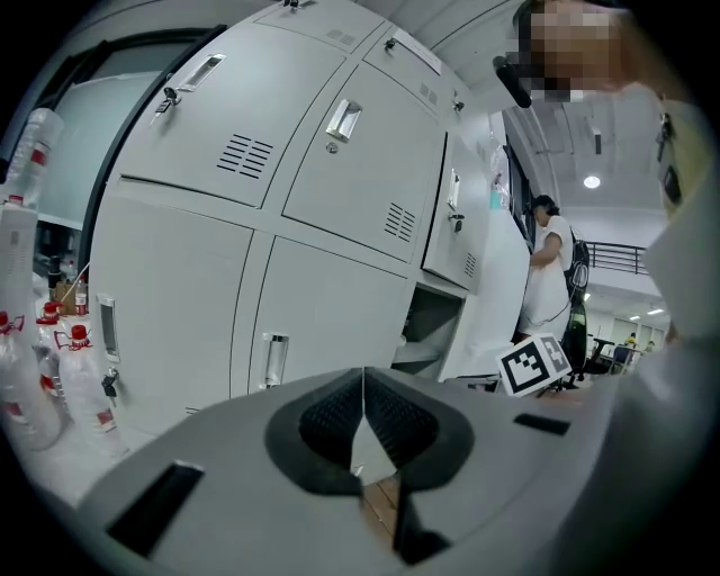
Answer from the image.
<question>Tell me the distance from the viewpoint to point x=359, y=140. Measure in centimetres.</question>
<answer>25.4 cm.</answer>
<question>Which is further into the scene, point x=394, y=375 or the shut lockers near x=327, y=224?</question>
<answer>The shut lockers near x=327, y=224.</answer>
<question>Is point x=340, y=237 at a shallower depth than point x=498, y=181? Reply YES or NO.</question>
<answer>YES.</answer>
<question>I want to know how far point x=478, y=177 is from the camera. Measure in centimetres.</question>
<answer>44.2 cm.</answer>
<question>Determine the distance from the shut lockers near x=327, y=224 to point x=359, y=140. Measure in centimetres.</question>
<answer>17.9 cm.</answer>
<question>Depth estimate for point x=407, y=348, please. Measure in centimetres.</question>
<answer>55.7 cm.</answer>
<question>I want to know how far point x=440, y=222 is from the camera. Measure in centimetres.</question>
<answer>35.0 cm.</answer>
